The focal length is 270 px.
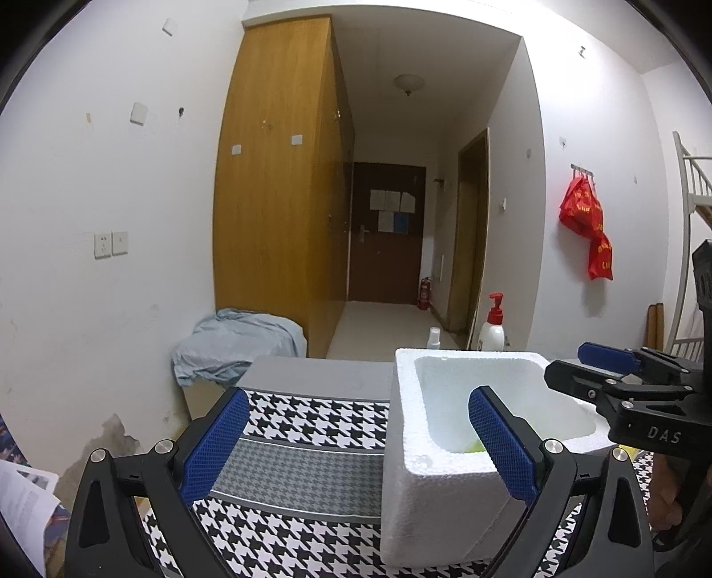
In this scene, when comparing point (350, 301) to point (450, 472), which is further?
point (350, 301)

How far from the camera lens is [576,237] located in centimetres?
117.9

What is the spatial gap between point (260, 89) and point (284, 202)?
2.549 ft

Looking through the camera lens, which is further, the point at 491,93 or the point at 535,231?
the point at 491,93

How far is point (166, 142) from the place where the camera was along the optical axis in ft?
2.677

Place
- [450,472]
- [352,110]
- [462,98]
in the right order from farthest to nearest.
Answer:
[352,110]
[462,98]
[450,472]

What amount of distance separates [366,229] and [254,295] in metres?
2.667

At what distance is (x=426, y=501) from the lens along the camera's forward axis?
0.131 meters

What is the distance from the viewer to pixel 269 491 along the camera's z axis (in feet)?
0.849

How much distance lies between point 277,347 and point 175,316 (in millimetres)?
535

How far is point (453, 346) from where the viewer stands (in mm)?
2570

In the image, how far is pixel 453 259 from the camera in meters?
2.802

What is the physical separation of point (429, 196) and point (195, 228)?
3294mm

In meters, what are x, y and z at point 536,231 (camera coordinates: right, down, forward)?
(1.022, -0.448, 1.279)

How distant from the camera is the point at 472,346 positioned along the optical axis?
88.22 inches

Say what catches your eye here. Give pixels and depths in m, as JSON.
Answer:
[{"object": "houndstooth cloth", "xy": [307, 449], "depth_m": 0.339}, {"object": "blue cloth", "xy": [235, 347], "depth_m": 1.166}, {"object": "small spray bottle", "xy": [434, 337], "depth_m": 0.456}, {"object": "white foam box", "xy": [445, 507], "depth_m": 0.132}, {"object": "pump bottle", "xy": [491, 331], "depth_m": 0.424}]

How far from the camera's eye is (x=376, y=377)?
0.544 meters

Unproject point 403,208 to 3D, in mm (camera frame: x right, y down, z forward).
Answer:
(649, -1453, 3707)
